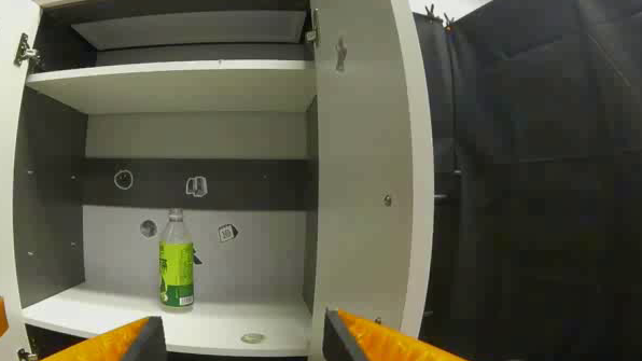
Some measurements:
estimated depth of the point at <32, 26>: 35 centimetres
the point at <408, 28> camera distance: 20 centimetres
the point at <334, 259> to the point at <420, 259> straight line: 17 centimetres
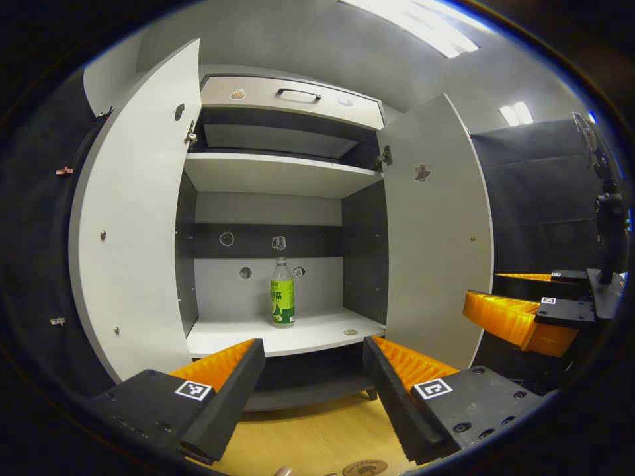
estimated depth of the point at <177, 187>: 32 centimetres
the point at <229, 317> camera distance: 59 centimetres
the point at <229, 317> to the point at <177, 187> straight line: 47 centimetres
